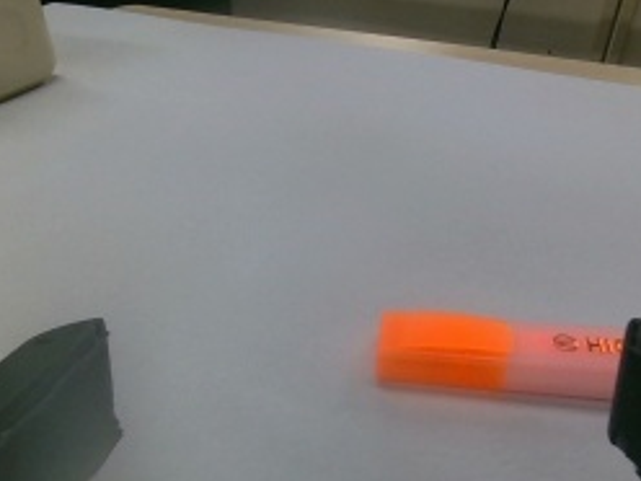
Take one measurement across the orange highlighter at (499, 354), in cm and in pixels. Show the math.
True size ≈ 2.2 cm
Edges: (496, 390), (502, 321)
Size in the image = √((502 - 496)² + (390 - 321)²) = 69 px
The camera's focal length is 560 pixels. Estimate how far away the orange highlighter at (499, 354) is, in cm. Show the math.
Depth = focal length × true size / size in the image = 560 × 2.2 / 69 = 17.9 cm
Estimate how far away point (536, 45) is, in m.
1.36
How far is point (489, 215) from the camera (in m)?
0.25
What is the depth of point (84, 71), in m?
0.43
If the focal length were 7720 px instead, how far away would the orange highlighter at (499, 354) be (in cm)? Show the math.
Depth = focal length × true size / size in the image = 7720 × 2.2 / 69 = 246.1 cm
